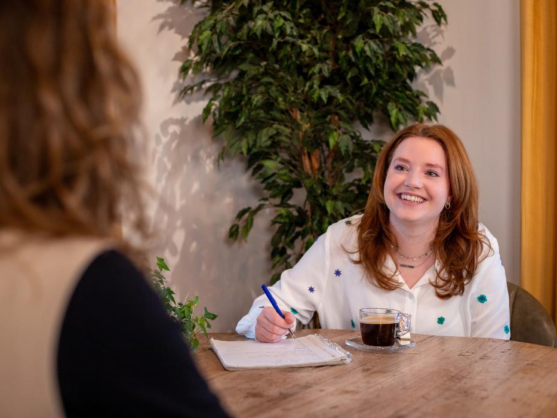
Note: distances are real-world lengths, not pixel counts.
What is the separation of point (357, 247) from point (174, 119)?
144 centimetres

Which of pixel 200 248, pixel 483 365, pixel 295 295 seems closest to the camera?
pixel 483 365

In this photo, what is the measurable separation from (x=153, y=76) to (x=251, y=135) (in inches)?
26.6

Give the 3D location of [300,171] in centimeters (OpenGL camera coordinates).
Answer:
(10, 18, -282)

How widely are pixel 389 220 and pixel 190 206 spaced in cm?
134

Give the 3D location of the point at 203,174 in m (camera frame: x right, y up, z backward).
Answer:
(-0.39, 0.18, -3.13)

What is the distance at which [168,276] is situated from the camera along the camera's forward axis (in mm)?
3088

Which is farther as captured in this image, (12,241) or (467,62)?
(467,62)

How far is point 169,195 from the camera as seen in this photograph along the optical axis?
305 centimetres

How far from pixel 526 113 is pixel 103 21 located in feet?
7.68

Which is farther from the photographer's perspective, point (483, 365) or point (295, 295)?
point (295, 295)

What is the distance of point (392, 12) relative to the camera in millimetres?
2674

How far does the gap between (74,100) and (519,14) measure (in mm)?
2607

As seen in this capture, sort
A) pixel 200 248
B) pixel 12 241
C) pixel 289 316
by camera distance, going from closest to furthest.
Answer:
pixel 12 241 → pixel 289 316 → pixel 200 248

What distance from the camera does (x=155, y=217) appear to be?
3024mm

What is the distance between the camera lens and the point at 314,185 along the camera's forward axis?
106 inches

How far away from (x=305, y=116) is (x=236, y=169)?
0.58m

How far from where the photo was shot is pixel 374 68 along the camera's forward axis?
8.88ft

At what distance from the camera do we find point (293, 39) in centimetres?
266

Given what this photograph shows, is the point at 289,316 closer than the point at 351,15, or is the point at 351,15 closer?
the point at 289,316

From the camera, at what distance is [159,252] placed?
9.58 ft

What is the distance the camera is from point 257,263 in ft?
10.7

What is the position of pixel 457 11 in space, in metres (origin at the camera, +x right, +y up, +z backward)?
(0.87, 0.96, -2.90)
